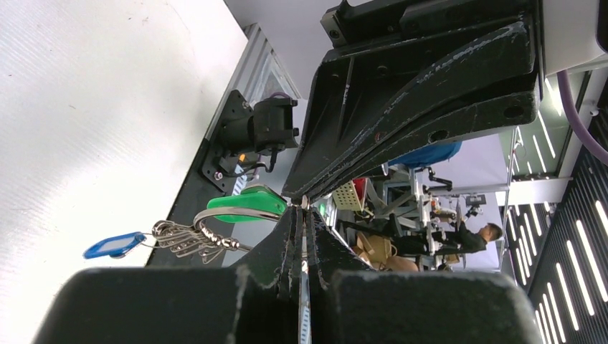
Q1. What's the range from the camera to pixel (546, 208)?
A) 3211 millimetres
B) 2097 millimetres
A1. A

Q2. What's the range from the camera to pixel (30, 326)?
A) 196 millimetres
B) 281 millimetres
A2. B

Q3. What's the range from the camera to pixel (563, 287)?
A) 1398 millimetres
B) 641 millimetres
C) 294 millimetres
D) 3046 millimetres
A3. D

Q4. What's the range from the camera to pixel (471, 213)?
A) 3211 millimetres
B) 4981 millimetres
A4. A

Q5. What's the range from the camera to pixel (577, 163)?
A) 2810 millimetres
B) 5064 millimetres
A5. A

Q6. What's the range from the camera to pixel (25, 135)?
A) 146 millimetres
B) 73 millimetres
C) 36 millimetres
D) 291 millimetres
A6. D

